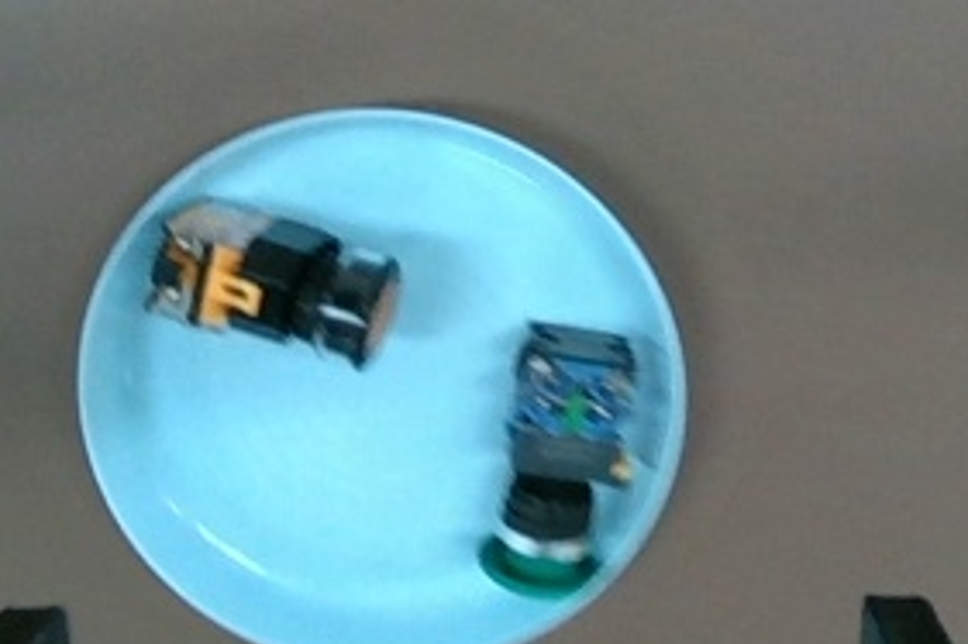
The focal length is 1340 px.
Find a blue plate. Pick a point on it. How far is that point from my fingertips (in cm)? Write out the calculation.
Where the fingertips would meet: at (474, 630), depth: about 16.4 cm
Blue plate: at (315, 497), depth: about 43.2 cm
Ahead = object depth - fingertip depth = 43.2 - 16.4 = 26.8 cm
Right of the fingertips: about -6.8 cm
Down from the fingertips: about 5.8 cm
Straight-line distance = sqrt(ahead^2 + right^2 + down^2) = sqrt(26.8^2 + (-6.8)^2 + 5.8^2) = 28.3 cm
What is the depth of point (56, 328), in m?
0.42
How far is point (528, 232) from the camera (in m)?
0.41
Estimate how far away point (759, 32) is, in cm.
40.5
